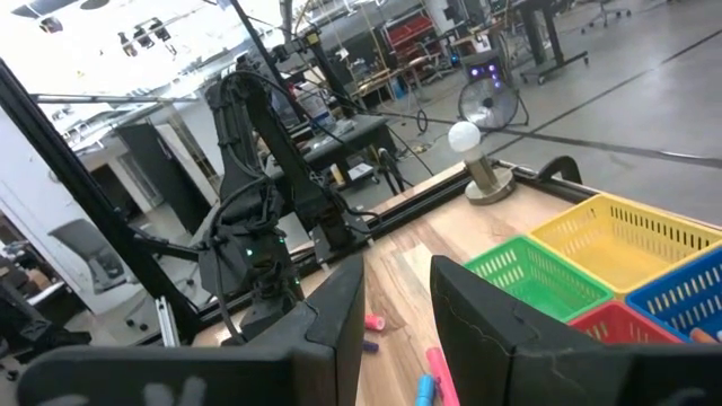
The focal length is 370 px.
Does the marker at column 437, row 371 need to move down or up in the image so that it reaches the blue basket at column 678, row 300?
up
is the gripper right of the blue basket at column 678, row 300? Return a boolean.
False
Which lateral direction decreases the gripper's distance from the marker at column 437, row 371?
right
